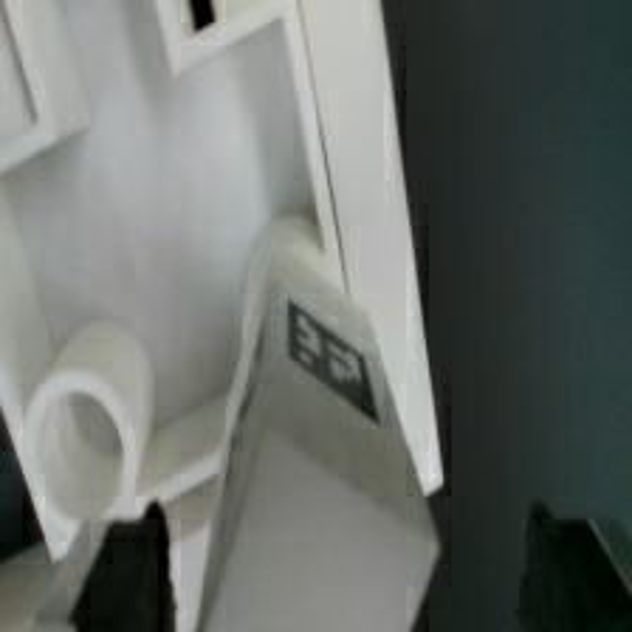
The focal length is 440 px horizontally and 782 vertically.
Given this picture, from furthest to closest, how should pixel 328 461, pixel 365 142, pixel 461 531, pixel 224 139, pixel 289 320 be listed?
1. pixel 461 531
2. pixel 224 139
3. pixel 365 142
4. pixel 289 320
5. pixel 328 461

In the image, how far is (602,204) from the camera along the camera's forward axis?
170 mm

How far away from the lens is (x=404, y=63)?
152 millimetres

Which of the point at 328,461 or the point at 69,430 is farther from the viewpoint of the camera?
the point at 69,430

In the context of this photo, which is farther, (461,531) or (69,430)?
(461,531)

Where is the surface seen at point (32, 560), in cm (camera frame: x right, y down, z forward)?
(-10.1, 4.9, 15.6)

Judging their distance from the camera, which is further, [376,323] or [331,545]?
[376,323]

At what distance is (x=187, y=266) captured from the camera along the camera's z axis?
0.505 feet

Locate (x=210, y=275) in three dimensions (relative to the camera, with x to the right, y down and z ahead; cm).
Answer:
(-3.8, -0.7, 15.5)

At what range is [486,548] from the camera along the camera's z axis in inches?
7.61

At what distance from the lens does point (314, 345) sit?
98 mm

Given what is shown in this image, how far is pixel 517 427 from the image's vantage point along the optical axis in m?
0.184

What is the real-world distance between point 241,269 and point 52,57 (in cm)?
6.5

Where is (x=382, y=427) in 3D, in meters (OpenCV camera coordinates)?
(0.013, 0.014, 0.093)

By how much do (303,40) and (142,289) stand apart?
2.95 inches

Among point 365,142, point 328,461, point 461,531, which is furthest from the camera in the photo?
point 461,531

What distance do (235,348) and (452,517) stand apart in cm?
10.0

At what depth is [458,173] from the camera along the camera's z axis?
0.161 metres

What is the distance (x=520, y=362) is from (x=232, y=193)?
0.386ft

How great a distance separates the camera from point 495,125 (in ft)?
0.523

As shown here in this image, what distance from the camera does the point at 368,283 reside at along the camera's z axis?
0.135 metres

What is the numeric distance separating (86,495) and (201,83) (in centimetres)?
8.4
